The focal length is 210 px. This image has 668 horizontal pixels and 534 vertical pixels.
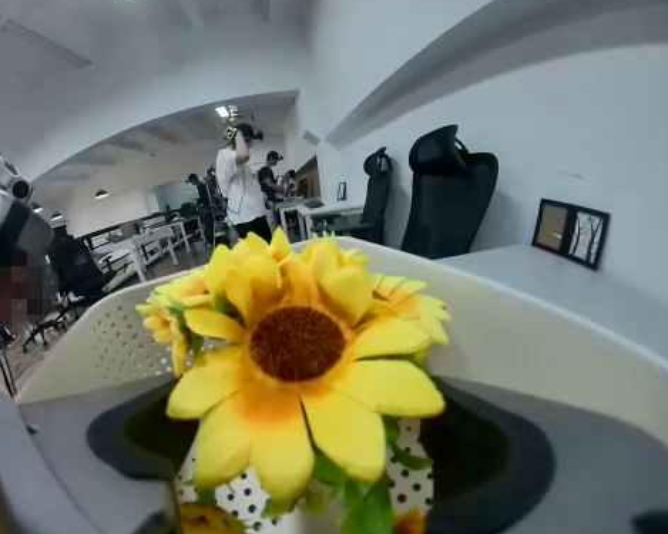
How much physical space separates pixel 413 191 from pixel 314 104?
6.375ft

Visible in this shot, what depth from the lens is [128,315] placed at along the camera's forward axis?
0.446ft

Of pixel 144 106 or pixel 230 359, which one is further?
pixel 144 106

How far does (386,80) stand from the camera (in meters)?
0.90

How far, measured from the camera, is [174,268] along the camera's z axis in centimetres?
295.2

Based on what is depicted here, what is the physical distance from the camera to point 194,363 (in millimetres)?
77

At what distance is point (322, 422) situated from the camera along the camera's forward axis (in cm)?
7.0

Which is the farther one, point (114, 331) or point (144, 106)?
point (144, 106)

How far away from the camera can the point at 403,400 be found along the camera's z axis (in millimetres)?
73

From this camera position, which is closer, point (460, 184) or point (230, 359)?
point (230, 359)

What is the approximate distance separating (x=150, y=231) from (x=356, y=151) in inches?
122.77

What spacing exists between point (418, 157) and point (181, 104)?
2.56 meters

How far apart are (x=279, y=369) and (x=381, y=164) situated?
4.613ft

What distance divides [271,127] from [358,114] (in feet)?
11.63

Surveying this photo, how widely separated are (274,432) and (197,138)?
206.01 inches

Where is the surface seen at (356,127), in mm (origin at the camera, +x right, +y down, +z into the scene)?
(220, -1211, 1696)

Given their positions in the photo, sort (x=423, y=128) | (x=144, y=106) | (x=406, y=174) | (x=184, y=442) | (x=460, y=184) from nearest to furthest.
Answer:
(x=184, y=442) < (x=460, y=184) < (x=423, y=128) < (x=406, y=174) < (x=144, y=106)

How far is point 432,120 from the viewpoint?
34.81 inches

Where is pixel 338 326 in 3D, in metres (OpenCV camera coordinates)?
(0.002, 0.028, 0.098)

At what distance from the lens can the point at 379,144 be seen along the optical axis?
4.675 ft

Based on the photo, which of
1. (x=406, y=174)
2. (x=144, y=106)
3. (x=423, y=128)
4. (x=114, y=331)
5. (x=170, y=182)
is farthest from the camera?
(x=170, y=182)

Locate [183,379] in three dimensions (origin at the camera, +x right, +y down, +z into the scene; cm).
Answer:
(-6.1, 4.7, 6.9)

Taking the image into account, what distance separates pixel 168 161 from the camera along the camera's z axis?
3.50 m
